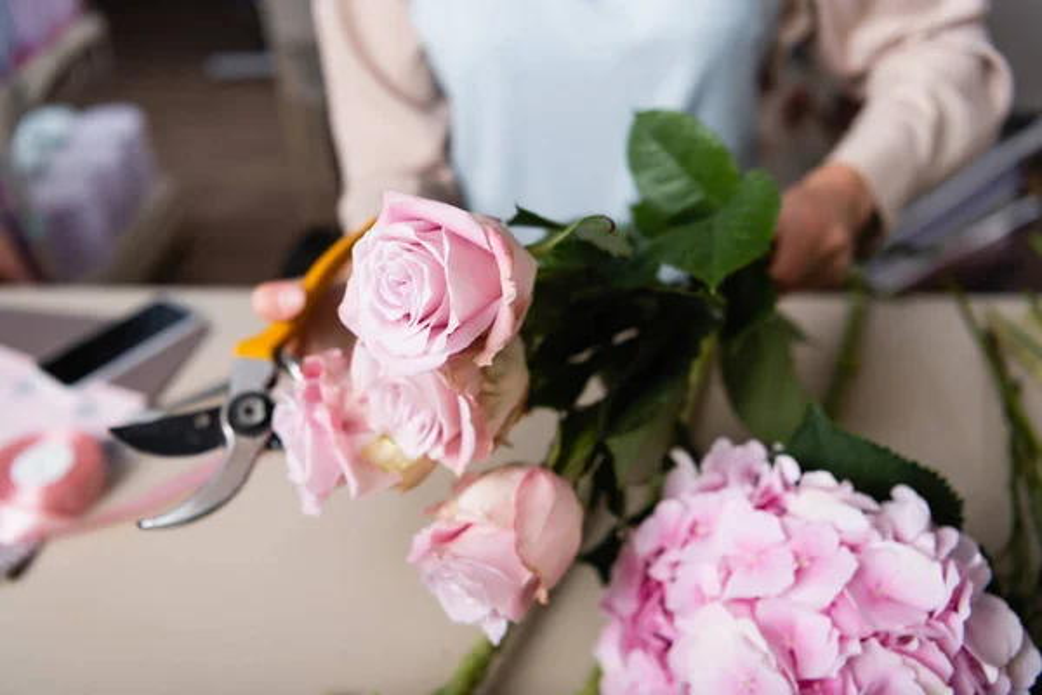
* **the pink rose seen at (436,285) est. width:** 5.4 centimeters
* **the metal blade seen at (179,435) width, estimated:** 1.6 centimeters
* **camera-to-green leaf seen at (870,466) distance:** 34.9 centimeters
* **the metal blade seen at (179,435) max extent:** 6.6 centimeters
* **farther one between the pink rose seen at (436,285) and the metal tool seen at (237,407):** The metal tool
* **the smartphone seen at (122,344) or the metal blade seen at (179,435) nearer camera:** The metal blade
